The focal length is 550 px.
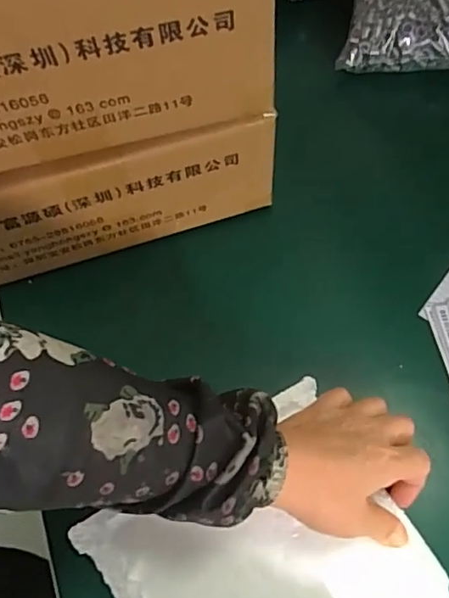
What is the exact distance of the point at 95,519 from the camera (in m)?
0.346

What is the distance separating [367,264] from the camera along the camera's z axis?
668mm

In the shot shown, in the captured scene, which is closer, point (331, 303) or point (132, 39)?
point (132, 39)

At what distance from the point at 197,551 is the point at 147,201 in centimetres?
24.5

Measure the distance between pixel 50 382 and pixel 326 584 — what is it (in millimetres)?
216

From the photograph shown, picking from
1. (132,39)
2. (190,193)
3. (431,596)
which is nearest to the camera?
(132,39)

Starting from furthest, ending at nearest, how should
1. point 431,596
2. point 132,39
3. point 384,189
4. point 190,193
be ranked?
point 384,189
point 190,193
point 431,596
point 132,39

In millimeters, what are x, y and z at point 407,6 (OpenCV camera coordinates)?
(176, -278, 516)

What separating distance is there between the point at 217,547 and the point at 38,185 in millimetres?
257

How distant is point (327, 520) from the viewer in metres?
0.298

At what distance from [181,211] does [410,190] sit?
0.320 metres

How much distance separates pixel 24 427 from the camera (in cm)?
22.0

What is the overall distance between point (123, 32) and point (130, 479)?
0.221 meters

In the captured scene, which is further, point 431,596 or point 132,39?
point 431,596

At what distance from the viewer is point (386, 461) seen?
1.047ft

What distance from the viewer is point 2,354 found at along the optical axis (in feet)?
0.724

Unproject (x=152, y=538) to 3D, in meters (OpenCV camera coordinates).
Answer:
(-0.044, 0.149, 0.341)

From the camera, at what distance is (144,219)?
0.431 meters

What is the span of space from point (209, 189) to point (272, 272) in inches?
11.11

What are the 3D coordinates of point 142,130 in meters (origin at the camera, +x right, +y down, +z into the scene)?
(-0.050, -0.105, 0.347)

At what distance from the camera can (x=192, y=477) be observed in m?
0.259

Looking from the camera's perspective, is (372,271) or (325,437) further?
(372,271)

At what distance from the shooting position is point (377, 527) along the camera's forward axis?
329 millimetres
